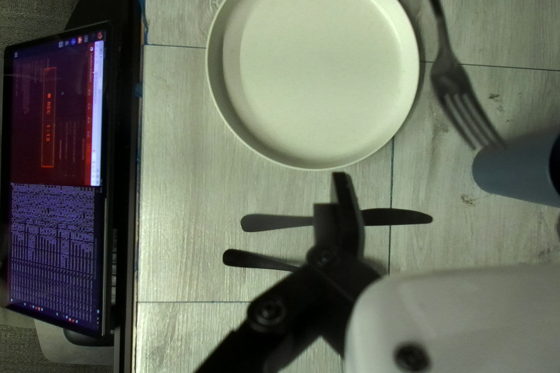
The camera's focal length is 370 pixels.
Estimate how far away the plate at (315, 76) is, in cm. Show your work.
Real span: about 24.6 cm
Edge pixels: (209, 85), (418, 85)
Span in the image = 418 - 209 = 209 px
Depth = focal length * real span / span in the image = 370 * 24.6 / 209 = 43.6 cm
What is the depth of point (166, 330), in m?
0.45
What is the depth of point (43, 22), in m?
1.10
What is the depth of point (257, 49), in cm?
45.1
